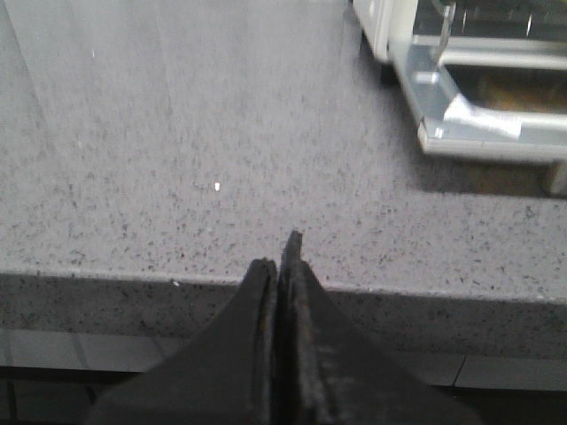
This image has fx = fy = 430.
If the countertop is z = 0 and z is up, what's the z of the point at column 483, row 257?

approximately 0.0in

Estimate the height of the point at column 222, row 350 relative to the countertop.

approximately 2.8in

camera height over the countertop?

approximately 5.2in

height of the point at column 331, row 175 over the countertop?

approximately 0.0in

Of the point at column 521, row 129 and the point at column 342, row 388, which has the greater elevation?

the point at column 342, row 388

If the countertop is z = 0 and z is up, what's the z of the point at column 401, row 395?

approximately 3.0in

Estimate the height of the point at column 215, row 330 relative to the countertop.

approximately 2.6in

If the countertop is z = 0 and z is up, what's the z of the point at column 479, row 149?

approximately 1.2in

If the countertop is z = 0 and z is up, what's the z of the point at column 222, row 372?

approximately 2.9in

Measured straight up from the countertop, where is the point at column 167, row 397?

approximately 3.1in

